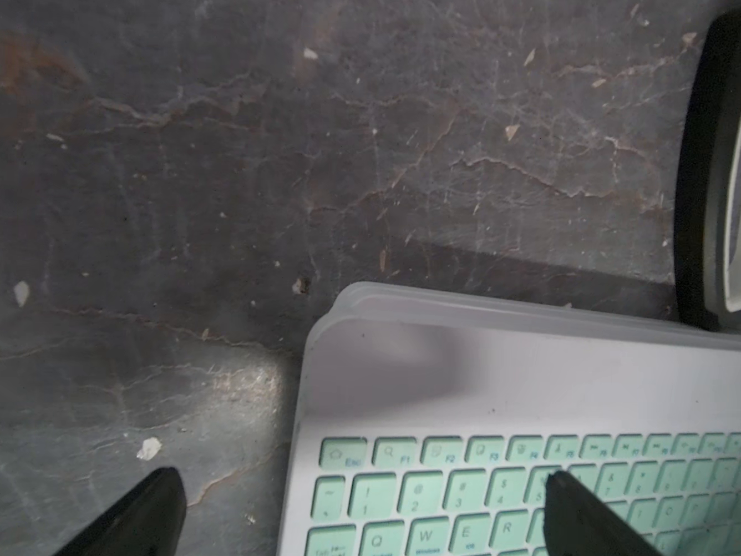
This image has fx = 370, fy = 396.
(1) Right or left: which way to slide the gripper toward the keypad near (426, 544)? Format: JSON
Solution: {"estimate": "right"}
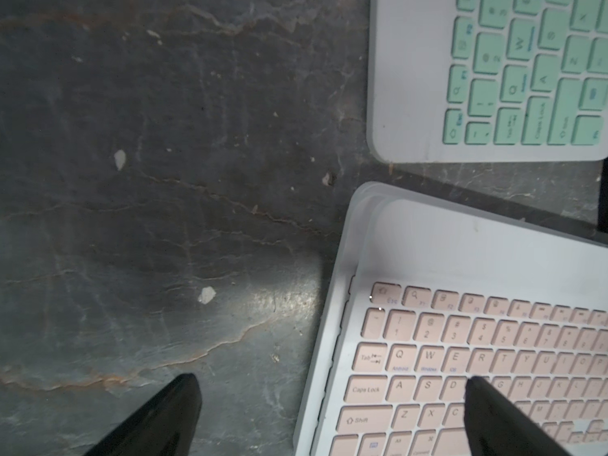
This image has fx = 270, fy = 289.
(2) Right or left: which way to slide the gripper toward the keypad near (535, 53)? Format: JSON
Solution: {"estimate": "right"}
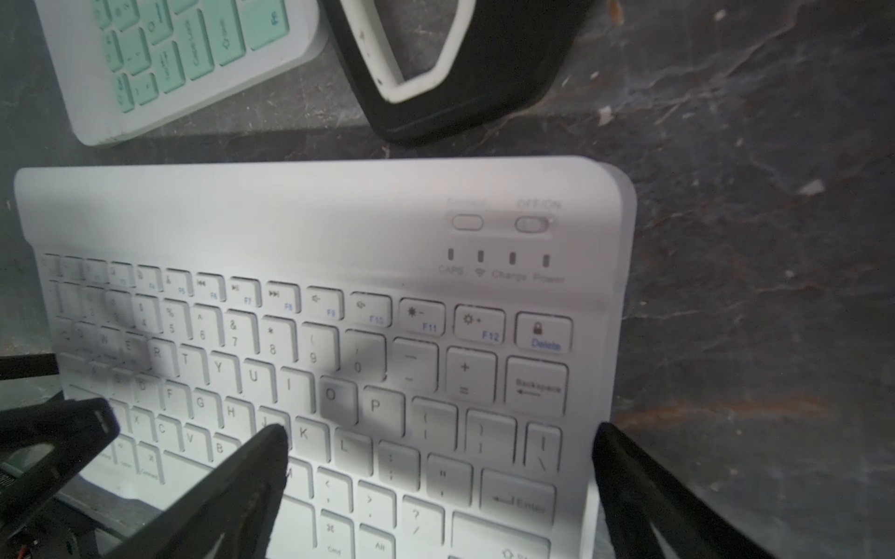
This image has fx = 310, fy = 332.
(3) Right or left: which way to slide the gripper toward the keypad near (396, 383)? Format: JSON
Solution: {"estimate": "left"}
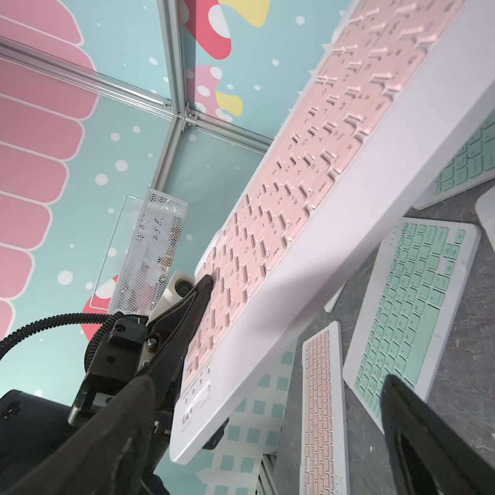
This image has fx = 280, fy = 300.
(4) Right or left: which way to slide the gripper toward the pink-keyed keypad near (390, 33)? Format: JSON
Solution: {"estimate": "right"}
